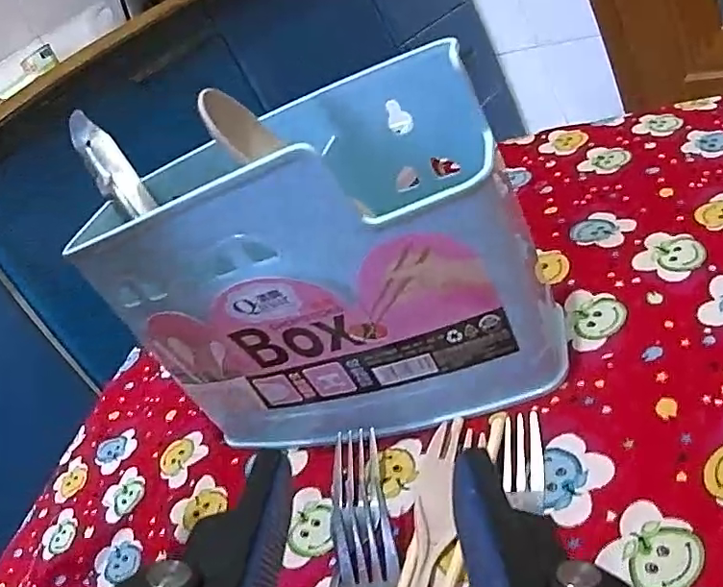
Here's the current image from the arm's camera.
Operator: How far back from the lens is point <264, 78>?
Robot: It's roughly 889 mm from the lens.
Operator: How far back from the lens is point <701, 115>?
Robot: It's roughly 364 mm from the lens.
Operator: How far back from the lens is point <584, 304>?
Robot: It's roughly 277 mm from the lens.
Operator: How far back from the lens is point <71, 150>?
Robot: It's roughly 661 mm from the lens.
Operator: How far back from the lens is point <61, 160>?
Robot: It's roughly 652 mm from the lens.
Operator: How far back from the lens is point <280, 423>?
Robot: It's roughly 289 mm from the lens.
